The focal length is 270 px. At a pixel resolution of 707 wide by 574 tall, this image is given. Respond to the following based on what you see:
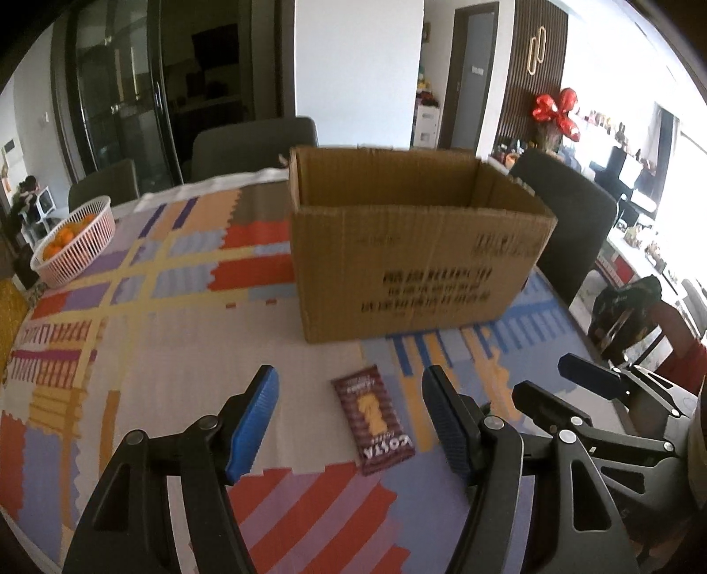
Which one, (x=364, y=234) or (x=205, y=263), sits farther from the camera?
(x=205, y=263)

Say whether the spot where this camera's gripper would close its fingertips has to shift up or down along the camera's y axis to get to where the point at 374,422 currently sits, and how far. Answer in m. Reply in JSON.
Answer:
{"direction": "down", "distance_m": 0.069}

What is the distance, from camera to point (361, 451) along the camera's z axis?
20.0 cm

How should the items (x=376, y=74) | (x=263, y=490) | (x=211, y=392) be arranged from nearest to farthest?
1. (x=263, y=490)
2. (x=211, y=392)
3. (x=376, y=74)

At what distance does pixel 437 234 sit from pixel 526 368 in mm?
198

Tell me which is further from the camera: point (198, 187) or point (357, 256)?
point (198, 187)

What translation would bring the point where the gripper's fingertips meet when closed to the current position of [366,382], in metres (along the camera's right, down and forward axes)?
(0.015, 0.039, 0.106)

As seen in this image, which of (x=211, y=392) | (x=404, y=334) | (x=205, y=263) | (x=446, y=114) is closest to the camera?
(x=211, y=392)

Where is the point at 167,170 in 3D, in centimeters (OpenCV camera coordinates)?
(-109.4, -77.8, 122.1)

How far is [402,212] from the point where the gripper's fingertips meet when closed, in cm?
10.4

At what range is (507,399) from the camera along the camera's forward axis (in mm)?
231

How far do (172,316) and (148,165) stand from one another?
158.0cm

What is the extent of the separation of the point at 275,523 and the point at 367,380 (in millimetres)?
152

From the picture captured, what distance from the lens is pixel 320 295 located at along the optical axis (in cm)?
21.5

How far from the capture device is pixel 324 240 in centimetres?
17.6

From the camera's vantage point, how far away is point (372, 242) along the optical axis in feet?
0.599

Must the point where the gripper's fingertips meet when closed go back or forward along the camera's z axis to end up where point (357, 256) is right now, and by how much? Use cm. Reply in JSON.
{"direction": "forward", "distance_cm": 5.9}

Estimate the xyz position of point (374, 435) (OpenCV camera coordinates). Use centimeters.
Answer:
(2.1, 11.3, 20.7)

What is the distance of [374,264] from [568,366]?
0.541 ft

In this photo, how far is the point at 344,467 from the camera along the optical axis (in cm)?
19.2

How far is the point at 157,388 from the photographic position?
0.732ft

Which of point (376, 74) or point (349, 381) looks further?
point (376, 74)

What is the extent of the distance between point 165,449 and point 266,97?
5.143ft

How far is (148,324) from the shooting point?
10.86 inches

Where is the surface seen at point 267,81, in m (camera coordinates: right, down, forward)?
(-0.426, -1.128, 1.013)

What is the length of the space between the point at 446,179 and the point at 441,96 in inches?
136.25

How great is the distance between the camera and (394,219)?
0.170m
